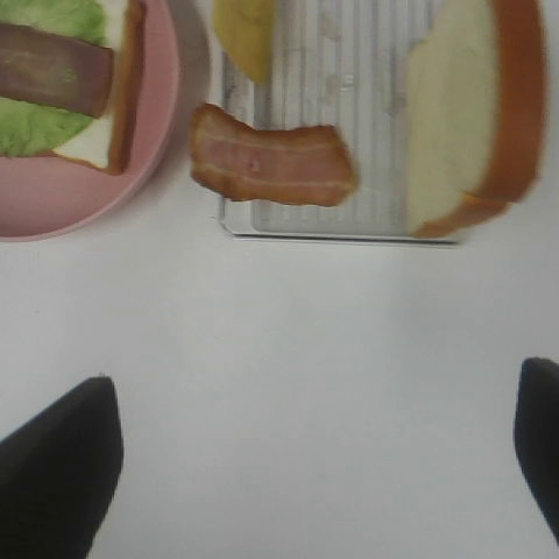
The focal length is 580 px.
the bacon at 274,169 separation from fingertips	241 millimetres
